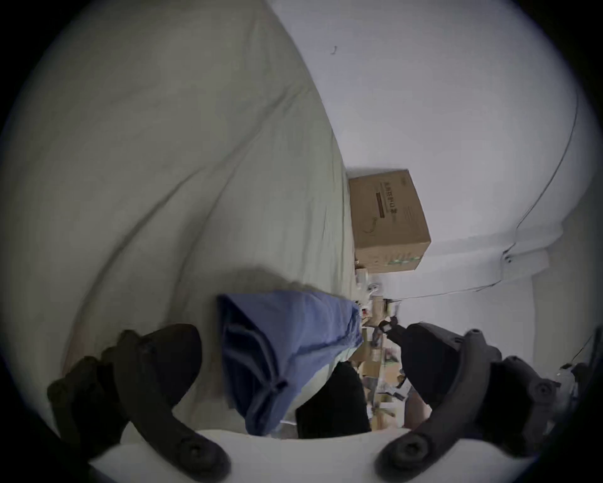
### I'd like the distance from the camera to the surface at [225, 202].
The depth of the surface at [225, 202] is 13.3 cm.

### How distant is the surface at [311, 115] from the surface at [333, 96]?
The distance separating the surface at [333, 96] and the surface at [311, 115] is roughly 51.0 cm.

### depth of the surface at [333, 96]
In camera coordinates, the surface at [333, 96] has a depth of 73.9 cm.

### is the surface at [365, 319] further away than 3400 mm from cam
Nope

